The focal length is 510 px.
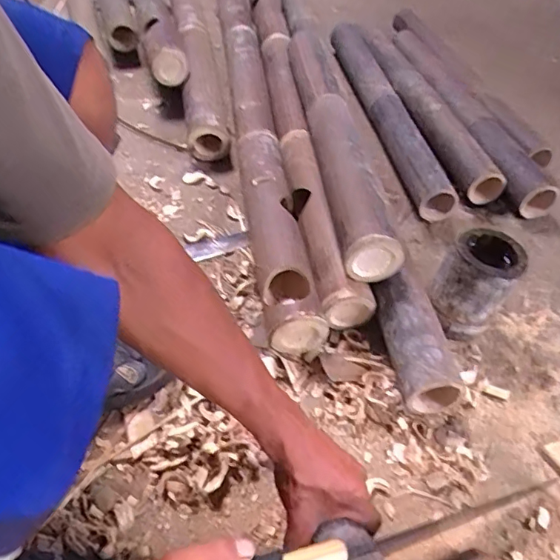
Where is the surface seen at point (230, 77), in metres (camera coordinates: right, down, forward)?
(-0.113, -0.460, 1.167)

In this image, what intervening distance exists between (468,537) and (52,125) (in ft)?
1.859

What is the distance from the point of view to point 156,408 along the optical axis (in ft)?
2.095

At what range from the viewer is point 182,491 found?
0.569 metres

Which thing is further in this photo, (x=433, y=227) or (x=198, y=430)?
(x=433, y=227)

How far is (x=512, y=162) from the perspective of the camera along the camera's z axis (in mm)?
1001

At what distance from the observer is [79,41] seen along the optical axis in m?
0.361

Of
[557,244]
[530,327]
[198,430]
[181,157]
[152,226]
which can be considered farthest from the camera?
[181,157]

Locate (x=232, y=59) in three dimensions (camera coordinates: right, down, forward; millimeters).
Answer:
(-113, -531, 1240)

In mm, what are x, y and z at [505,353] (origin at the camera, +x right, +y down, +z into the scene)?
(321, 105, 733)

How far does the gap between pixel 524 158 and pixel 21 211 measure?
0.924 meters

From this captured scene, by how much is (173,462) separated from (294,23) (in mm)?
1251

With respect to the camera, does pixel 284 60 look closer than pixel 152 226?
No

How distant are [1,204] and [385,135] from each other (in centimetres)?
93.6

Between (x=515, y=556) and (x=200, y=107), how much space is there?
90.1 centimetres

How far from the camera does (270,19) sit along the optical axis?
1.472 metres

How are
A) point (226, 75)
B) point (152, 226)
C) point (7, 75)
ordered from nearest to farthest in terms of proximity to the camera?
point (7, 75) → point (152, 226) → point (226, 75)

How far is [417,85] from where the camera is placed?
1203 millimetres

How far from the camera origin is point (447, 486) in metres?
0.596

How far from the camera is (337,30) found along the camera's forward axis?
1.431 meters

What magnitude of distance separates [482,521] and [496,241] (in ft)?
1.138

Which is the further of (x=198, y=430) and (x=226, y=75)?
(x=226, y=75)

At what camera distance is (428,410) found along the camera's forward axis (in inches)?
25.87
